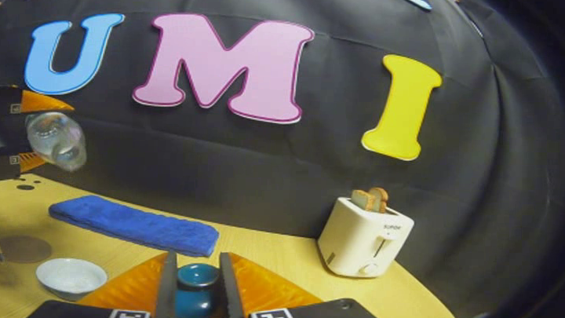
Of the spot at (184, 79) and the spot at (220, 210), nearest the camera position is the spot at (184, 79).
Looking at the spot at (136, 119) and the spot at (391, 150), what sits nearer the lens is the spot at (136, 119).
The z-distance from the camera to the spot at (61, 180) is 0.46 meters.
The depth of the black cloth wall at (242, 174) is 0.54 meters.
